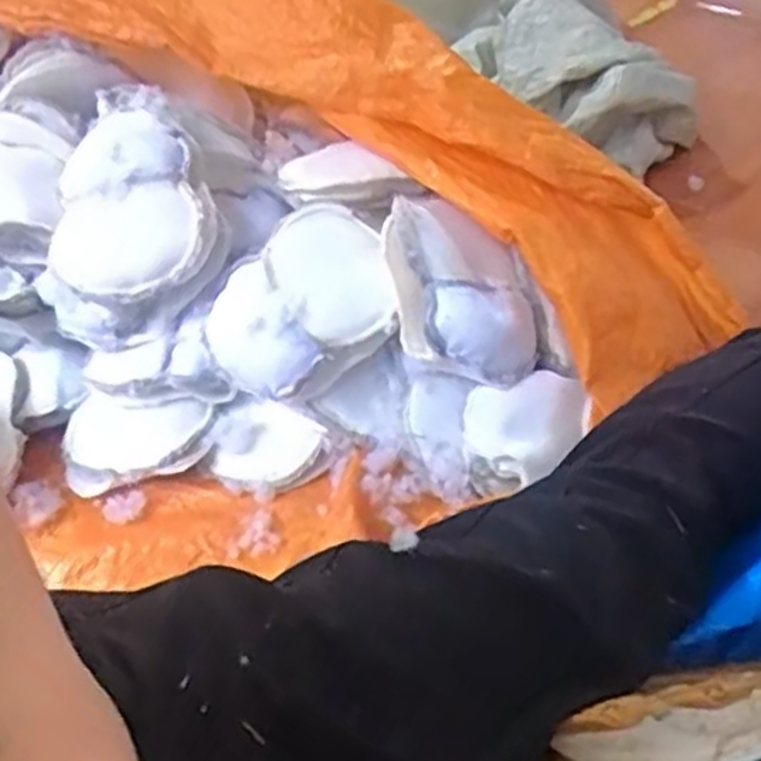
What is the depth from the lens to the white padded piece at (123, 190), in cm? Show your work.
Edges: (134, 108), (134, 296)
Real size parallel to the image plane ≈ 17.3 cm
Size in pixels = 296 - 108 = 188 px
Focal length ≈ 860 px
Depth = focal length · real size / size in pixels = 860 · 17.3 / 188 = 79.1 cm
